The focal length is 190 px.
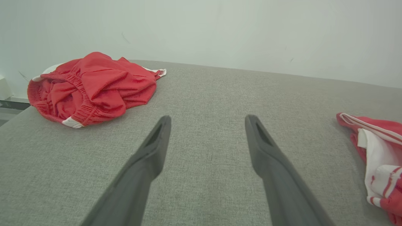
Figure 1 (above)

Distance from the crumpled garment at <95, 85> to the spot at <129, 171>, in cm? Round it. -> 23 cm.
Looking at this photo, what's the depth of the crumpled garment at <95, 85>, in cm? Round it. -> 26 cm.
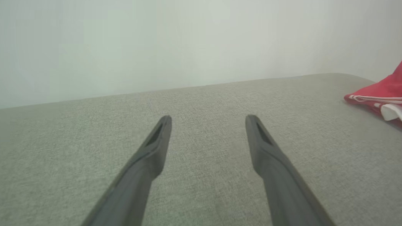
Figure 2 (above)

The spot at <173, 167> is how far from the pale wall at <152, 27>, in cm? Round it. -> 37 cm.
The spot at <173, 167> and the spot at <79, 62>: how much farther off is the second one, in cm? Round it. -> 24 cm.
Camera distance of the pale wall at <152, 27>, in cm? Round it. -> 43 cm.
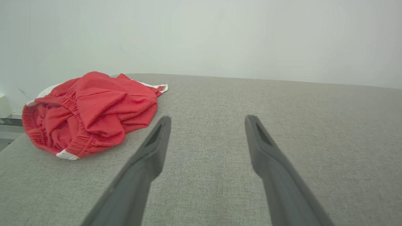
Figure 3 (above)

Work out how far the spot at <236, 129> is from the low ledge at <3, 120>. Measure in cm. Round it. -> 98 cm.
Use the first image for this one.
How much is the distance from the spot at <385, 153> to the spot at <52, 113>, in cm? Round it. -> 45 cm.
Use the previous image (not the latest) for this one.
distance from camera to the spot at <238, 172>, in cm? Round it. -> 17 cm.
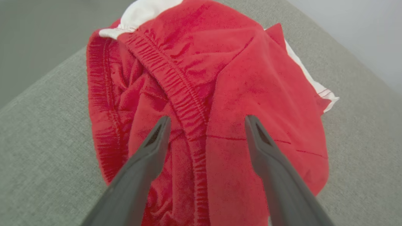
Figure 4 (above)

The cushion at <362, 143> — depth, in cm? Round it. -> 19 cm.
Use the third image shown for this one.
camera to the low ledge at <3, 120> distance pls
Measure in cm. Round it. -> 73 cm.
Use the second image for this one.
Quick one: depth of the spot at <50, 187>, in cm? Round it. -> 14 cm.
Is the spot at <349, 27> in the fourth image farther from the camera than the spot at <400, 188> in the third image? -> Yes.
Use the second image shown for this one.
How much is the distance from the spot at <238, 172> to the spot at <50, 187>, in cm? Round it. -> 16 cm.
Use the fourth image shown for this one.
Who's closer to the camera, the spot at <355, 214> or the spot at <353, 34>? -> The spot at <355, 214>.
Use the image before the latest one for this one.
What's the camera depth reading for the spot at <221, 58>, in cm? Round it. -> 60 cm.
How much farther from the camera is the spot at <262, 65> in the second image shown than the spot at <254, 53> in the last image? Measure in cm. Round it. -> 46 cm.
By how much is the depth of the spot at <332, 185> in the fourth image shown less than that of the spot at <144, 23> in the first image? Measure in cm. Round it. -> 43 cm.
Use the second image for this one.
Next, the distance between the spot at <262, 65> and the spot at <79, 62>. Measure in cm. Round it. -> 50 cm.
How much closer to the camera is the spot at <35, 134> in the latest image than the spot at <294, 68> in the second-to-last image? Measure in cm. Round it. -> 46 cm.
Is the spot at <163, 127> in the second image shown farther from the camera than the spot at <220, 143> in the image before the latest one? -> No.
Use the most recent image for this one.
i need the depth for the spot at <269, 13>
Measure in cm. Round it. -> 26 cm.
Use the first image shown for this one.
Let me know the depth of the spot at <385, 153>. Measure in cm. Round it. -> 20 cm.
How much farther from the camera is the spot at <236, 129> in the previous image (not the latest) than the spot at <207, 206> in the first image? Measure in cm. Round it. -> 9 cm.
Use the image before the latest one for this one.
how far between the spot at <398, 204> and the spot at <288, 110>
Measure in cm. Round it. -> 18 cm.
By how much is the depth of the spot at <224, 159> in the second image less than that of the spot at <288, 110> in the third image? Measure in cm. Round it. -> 13 cm.
